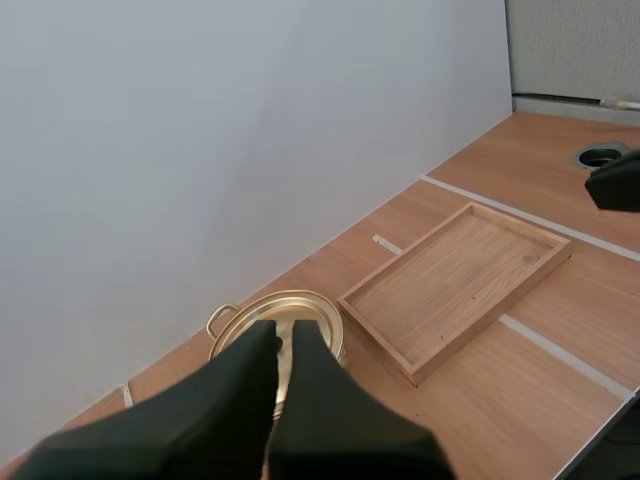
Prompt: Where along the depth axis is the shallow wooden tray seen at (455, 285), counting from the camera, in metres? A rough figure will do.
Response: 0.50 metres.

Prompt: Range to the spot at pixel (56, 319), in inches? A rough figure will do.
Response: 20 inches.

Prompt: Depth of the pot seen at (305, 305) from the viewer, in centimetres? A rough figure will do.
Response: 48 centimetres.

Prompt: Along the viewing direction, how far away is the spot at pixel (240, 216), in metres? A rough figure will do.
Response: 0.58 metres.

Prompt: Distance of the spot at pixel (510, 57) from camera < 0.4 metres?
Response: No.

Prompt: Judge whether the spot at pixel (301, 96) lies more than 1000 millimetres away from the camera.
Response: No.

